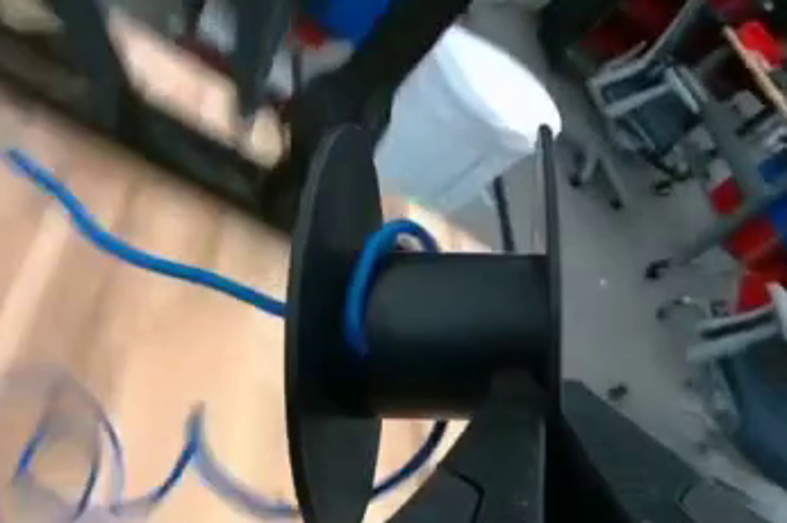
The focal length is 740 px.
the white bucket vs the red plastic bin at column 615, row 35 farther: the red plastic bin
